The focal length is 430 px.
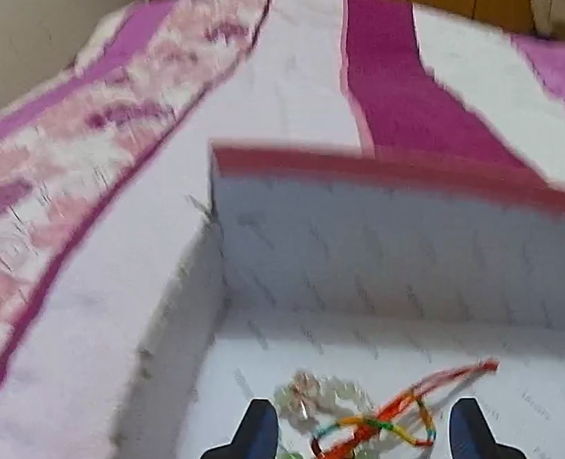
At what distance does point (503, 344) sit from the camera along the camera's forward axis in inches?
7.58

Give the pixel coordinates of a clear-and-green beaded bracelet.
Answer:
(329, 399)

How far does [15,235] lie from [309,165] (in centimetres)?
23.0

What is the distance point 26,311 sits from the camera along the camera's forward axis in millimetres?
214

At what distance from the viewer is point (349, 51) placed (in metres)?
0.882

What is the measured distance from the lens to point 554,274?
7.31 inches

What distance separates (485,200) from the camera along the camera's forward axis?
17.2 centimetres

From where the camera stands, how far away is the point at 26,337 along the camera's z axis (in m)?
0.199

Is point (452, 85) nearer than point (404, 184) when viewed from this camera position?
No

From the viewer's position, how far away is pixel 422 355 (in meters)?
0.188

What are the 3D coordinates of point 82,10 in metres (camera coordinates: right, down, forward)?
(-1.193, -1.294, 2.057)

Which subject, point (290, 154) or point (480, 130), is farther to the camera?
point (480, 130)

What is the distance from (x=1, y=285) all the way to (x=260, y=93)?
1.355 ft

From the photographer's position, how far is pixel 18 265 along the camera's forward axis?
0.246m

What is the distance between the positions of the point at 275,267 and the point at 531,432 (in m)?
0.143

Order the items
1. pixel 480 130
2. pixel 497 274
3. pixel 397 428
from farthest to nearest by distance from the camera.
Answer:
pixel 480 130
pixel 497 274
pixel 397 428

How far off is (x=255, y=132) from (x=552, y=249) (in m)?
0.311

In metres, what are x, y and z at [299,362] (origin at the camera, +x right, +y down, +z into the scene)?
(0.007, 0.060, 0.186)
